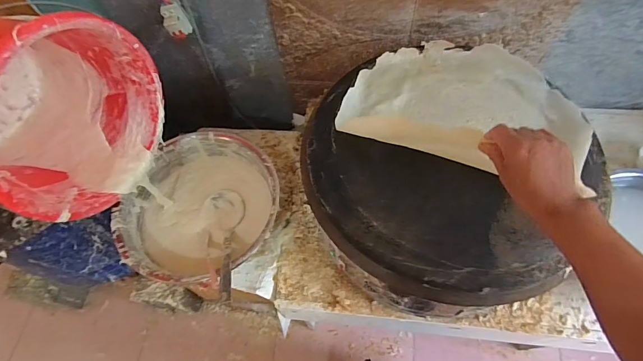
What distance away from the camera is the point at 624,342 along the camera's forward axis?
353 mm

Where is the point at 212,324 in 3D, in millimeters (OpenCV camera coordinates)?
(-417, 552, 1394)

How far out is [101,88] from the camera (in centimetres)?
83.2

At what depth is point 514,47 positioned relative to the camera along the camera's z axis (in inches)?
35.07

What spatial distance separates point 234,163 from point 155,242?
0.929 feet

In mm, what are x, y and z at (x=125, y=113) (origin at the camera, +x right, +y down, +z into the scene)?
(-450, -154, 839)

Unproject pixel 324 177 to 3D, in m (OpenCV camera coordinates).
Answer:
(0.005, -0.006, 0.679)

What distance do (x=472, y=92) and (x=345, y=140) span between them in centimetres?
28.1

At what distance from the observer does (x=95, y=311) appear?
4.867 ft

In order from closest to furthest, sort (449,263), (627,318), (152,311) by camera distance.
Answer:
(627,318) < (449,263) < (152,311)

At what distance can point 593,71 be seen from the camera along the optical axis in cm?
94.1

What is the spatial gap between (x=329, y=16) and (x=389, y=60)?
7.69 inches

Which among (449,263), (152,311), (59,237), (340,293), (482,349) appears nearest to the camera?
(449,263)

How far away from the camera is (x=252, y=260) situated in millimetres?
928

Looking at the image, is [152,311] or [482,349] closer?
[482,349]

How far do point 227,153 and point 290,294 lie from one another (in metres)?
0.416

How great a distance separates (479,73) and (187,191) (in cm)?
74.2

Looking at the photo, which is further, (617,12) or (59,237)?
(59,237)

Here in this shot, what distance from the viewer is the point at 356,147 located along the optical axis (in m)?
0.693

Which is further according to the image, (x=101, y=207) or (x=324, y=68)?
(x=324, y=68)

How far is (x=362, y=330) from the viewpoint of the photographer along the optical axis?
1.327 m

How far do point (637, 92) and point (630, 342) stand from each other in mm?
943

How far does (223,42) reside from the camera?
102.3cm
